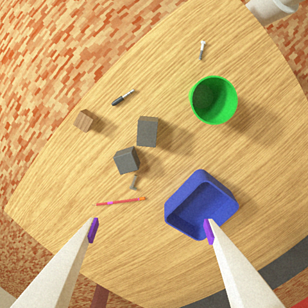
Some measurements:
the bolt at 201,50 range from camera ... 0.35 metres
farther from lens, the hex key at 133,183 or the cup at 213,99 ... the hex key
which farther the bin at 199,204 vs the plug at 122,98 ... the bin
the surface at 118,162 depth (from camera) ... 0.40 metres
the surface at 153,139 z-depth ... 0.37 metres
the surface at 2,119 distance to camera ... 1.20 metres
more remote of the block at 147,131 and the surface at 279,162 ... the surface at 279,162
